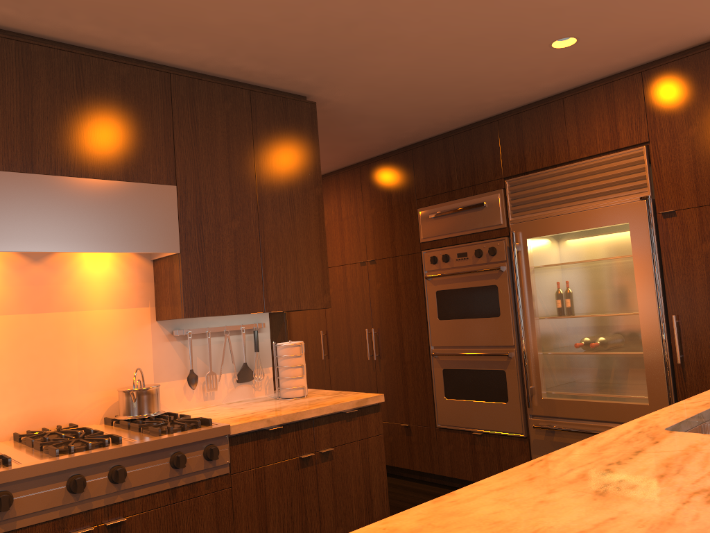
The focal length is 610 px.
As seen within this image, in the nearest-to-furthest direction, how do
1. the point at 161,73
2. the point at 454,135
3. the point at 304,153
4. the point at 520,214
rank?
the point at 161,73 → the point at 304,153 → the point at 520,214 → the point at 454,135

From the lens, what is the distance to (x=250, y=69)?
3082 millimetres

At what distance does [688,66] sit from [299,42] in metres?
2.04

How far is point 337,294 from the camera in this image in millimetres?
5359

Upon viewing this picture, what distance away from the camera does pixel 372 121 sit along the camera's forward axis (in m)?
4.08

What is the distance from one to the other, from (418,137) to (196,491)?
3.02 m

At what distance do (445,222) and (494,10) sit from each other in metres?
1.94

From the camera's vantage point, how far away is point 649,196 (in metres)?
3.36

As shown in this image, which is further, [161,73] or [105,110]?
[161,73]

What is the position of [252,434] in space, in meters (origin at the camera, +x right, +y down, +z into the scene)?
(-0.44, 0.72, 2.63)

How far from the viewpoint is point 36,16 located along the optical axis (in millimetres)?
2414

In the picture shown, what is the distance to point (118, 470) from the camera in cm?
219

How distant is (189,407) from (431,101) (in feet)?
7.44

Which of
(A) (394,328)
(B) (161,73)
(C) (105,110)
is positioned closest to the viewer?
(C) (105,110)

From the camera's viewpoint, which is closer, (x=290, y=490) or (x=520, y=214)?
(x=290, y=490)

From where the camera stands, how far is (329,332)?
5442mm

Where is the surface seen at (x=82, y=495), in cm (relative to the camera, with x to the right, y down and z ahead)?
(-95, 80, 214)

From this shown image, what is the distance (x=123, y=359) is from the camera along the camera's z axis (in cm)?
295

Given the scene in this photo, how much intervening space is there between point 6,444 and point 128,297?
0.82m

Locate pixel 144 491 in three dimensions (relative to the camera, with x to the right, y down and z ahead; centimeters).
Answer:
(-79, 84, 230)

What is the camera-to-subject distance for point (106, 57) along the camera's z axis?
8.96ft

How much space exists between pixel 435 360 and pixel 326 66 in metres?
2.32

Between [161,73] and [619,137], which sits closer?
[161,73]
